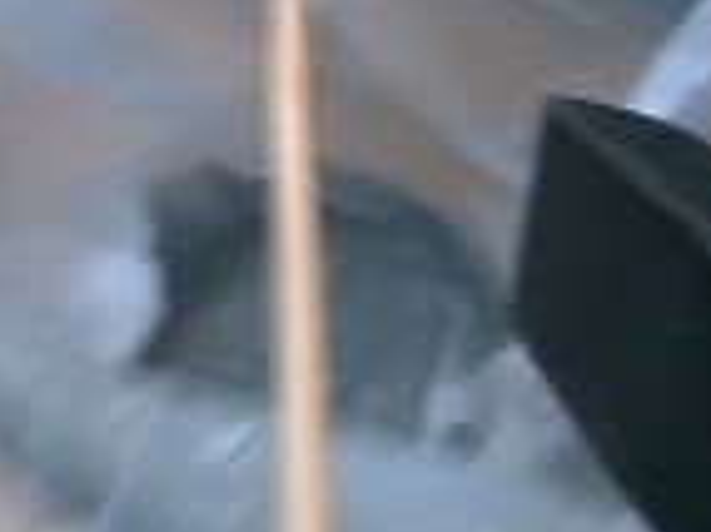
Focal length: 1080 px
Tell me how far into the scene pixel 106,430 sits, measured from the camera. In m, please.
0.137 m
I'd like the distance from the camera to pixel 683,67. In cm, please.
26.0 cm
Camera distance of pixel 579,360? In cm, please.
10.6 cm
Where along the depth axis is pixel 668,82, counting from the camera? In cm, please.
26.1 cm
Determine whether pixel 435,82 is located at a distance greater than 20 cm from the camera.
Yes
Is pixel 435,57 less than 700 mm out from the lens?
Yes
